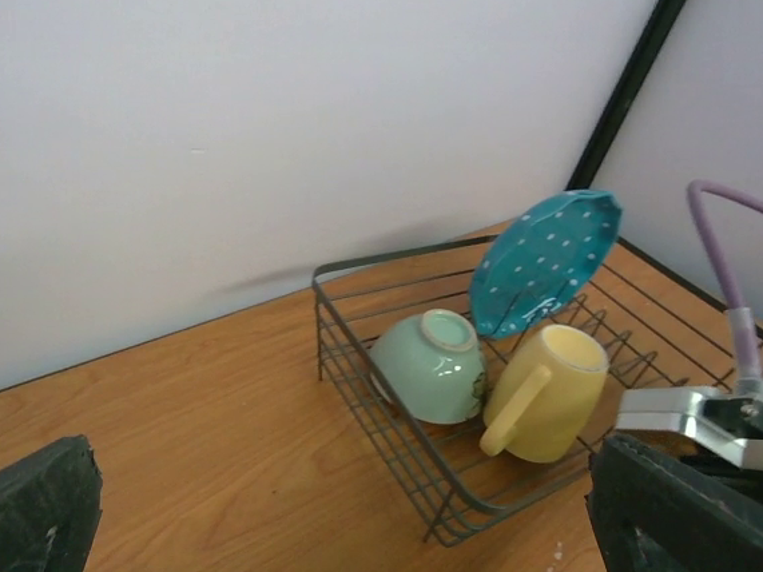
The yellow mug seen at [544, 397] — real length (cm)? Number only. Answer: 11.9
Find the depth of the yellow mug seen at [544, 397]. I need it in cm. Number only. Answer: 41.7
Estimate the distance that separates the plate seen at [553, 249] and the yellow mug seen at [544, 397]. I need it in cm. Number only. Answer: 19.8
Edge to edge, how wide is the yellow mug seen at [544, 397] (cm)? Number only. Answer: 7.6
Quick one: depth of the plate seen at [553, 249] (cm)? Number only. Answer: 55.4
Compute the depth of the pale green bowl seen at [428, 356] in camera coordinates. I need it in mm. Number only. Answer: 459
